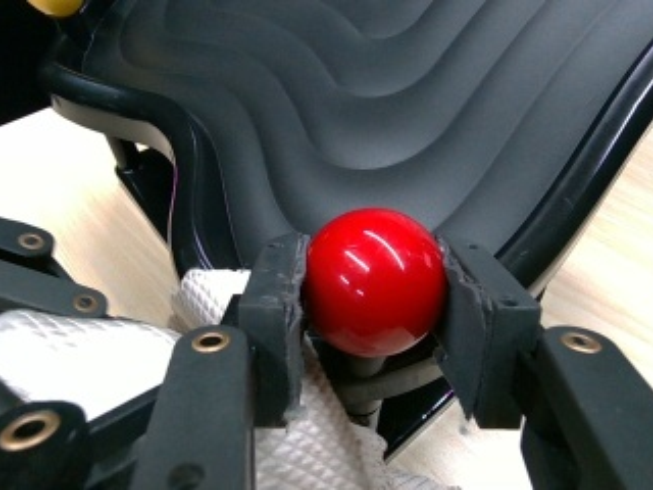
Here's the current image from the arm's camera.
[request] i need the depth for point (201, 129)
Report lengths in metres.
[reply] approx. 0.176 metres
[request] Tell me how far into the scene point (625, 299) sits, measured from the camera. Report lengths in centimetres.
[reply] approx. 25.3 centimetres
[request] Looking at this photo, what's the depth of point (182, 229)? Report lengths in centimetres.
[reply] approx. 15.0 centimetres
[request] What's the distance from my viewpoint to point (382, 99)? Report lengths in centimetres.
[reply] approx. 15.9 centimetres
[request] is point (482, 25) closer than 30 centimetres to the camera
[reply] yes
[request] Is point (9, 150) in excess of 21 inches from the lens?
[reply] no
